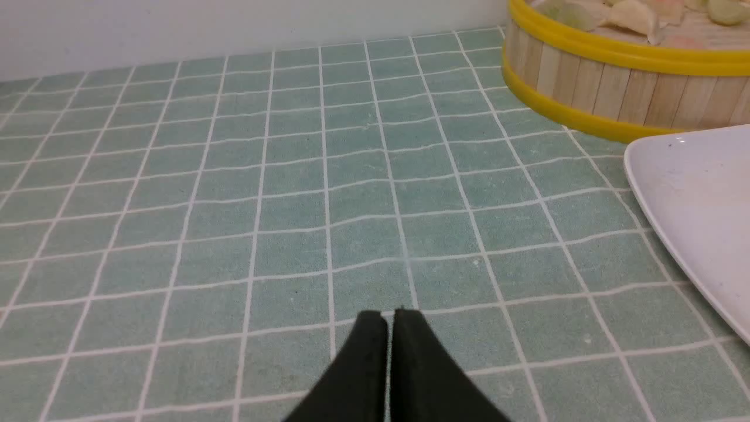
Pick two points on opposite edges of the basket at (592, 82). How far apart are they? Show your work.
Actual size ≈ 7.1 cm
Edge pixels: (611, 139), (633, 43)
Apparent size = √((633 - 611)² + (139 - 43)²) = 98 px
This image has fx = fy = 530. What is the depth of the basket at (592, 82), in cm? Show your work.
Depth = focal length · actual size / apparent size = 530 · 7.1 / 98 = 38.4 cm
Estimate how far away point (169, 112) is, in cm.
47.6
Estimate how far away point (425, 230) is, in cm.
33.9
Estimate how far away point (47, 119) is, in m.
0.48
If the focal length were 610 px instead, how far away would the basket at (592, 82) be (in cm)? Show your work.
Depth = focal length · actual size / apparent size = 610 · 7.1 / 98 = 44.2 cm
